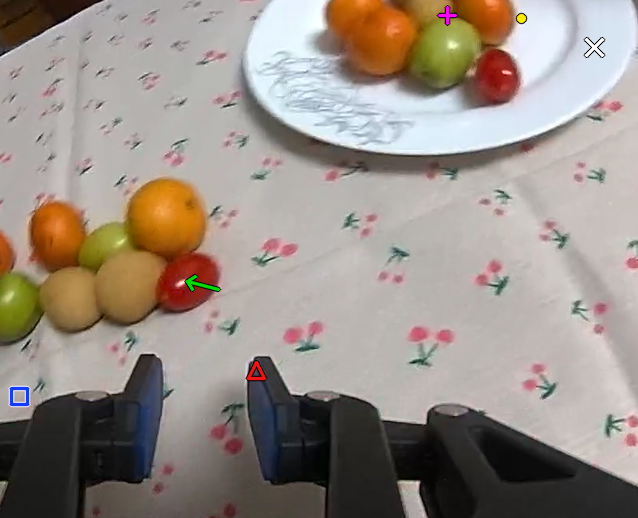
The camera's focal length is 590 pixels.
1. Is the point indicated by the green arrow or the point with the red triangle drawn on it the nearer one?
point with the red triangle drawn on it
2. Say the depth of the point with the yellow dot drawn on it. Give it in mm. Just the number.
270
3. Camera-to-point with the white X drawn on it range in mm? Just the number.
237
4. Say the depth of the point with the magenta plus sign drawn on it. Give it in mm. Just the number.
258
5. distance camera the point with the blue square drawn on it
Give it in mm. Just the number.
222
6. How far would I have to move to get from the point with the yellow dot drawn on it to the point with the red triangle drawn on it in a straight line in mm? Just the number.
232
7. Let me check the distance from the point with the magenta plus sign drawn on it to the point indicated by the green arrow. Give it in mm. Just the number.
171
